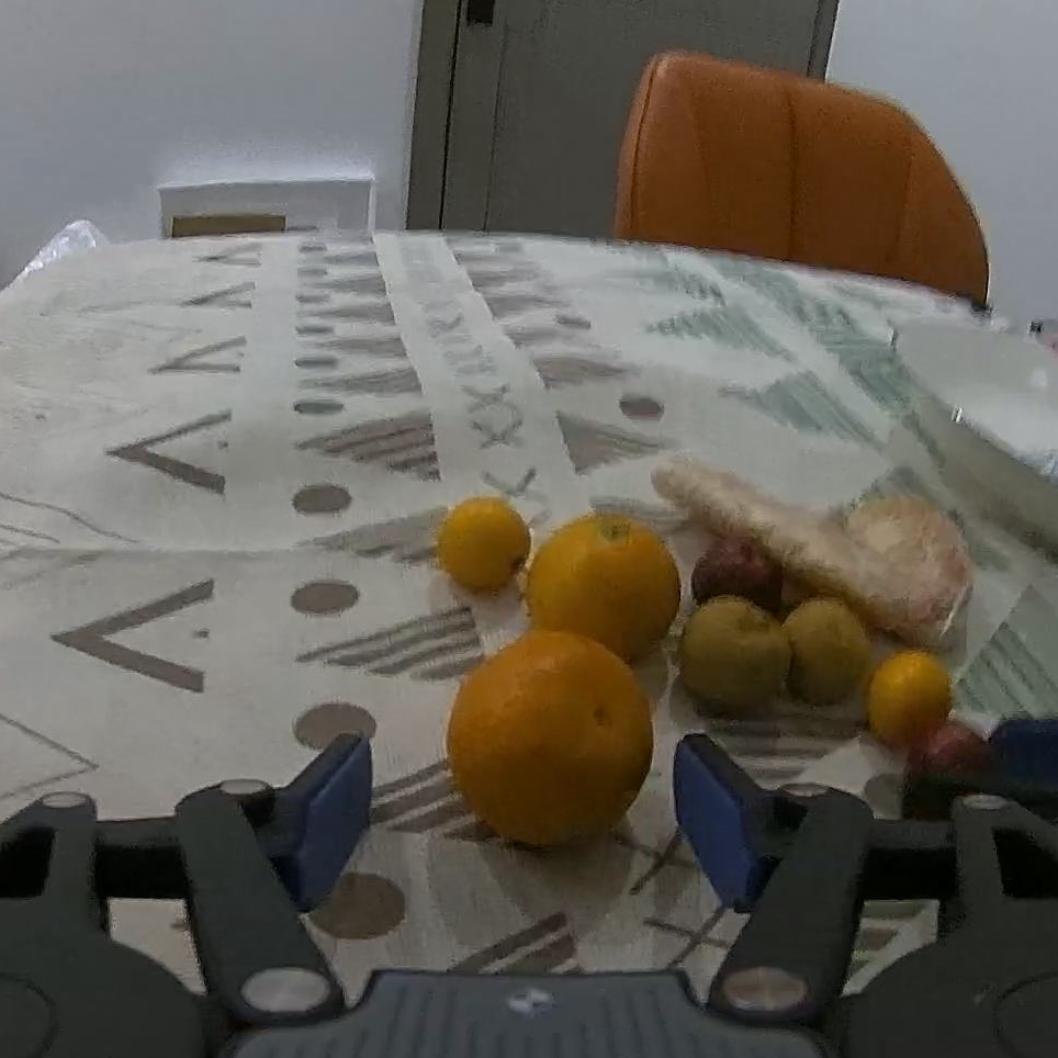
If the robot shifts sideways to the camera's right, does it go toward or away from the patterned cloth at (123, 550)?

away from

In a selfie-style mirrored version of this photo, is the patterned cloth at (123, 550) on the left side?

no

